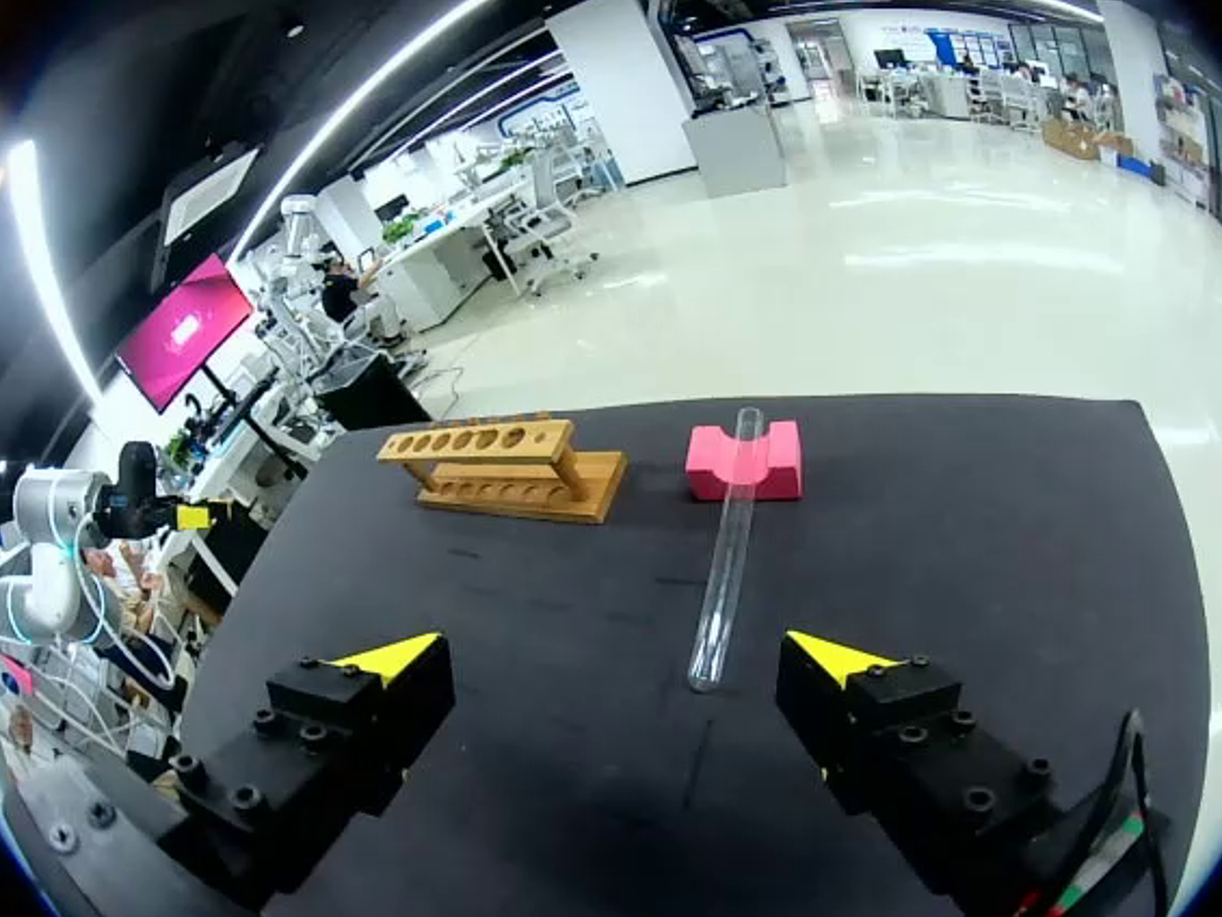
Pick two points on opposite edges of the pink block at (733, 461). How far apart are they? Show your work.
Actual span ≈ 8.1 cm
Endpoints: (686, 463), (801, 460)
Apparent span = √((801 − 686)² + (463 − 460)²) = 115 px
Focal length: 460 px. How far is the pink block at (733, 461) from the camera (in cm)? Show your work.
Distance from the camera = focal length × actual span ÷ apparent span = 460 × 8.1 ÷ 115 = 32.4 cm
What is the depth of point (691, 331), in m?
1.994
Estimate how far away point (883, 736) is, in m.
0.060
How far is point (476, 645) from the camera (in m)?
0.331
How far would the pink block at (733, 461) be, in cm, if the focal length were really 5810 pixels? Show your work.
Distance from the camera = focal length × actual span ÷ apparent span = 5810 × 8.1 ÷ 115 = 409.2 cm
